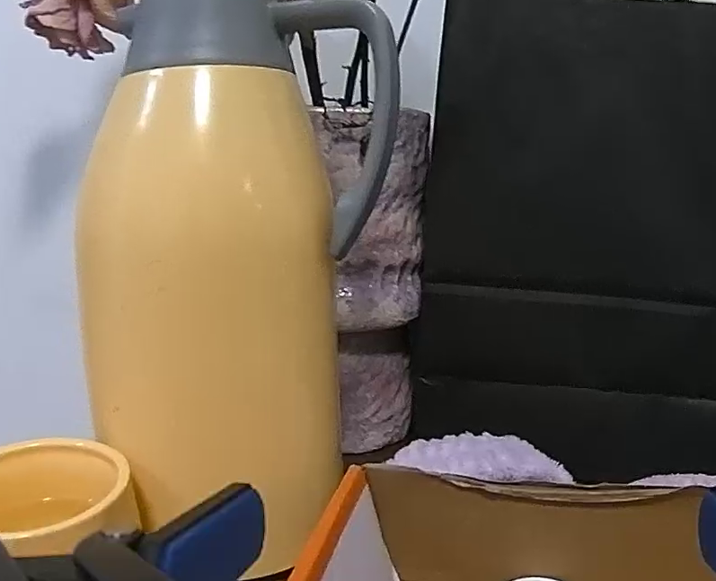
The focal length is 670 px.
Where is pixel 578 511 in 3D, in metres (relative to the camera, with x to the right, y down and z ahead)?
(0.096, 0.098, 0.271)

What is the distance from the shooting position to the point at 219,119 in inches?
11.49

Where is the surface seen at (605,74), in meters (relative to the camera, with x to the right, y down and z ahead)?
(0.149, -0.137, 0.381)

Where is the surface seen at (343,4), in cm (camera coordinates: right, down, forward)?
(-1.1, -13.4, 29.6)

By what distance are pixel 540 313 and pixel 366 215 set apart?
15.7 cm

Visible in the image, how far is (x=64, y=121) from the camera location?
617 mm

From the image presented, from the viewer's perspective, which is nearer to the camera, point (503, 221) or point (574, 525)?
point (574, 525)

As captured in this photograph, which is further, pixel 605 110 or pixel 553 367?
pixel 553 367

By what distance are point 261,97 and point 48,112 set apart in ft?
1.43

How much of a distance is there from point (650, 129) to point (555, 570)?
0.874 ft

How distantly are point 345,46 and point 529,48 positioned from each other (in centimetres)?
17.6

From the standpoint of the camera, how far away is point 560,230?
0.40 metres

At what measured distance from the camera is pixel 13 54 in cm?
62.6

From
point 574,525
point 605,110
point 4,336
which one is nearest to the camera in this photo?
point 574,525

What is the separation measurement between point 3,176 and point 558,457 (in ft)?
2.04

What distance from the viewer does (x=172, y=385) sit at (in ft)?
0.96

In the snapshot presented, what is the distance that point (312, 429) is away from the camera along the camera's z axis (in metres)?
0.33

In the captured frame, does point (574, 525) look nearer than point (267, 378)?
Yes

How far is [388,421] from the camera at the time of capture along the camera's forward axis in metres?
0.47

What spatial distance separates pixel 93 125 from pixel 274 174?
1.293 ft

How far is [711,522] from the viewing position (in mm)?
116

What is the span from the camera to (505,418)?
1.402 ft

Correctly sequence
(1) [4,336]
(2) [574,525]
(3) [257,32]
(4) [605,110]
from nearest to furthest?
(2) [574,525], (3) [257,32], (4) [605,110], (1) [4,336]
